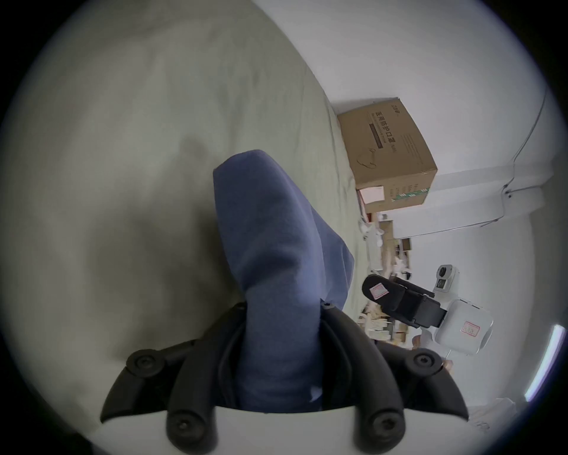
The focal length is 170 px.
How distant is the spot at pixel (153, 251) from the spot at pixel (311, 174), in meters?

0.271 metres.

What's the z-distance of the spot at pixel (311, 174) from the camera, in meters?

0.289 metres.

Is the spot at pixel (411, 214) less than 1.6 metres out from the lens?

No.

